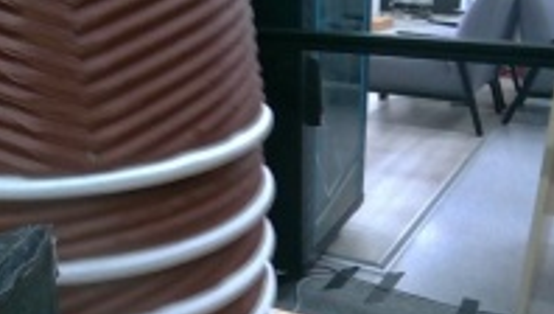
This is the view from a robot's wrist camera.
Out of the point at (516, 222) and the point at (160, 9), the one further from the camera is the point at (516, 222).
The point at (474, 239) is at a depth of 220 cm.
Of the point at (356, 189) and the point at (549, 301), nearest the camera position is the point at (549, 301).
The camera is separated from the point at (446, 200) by 256 cm.
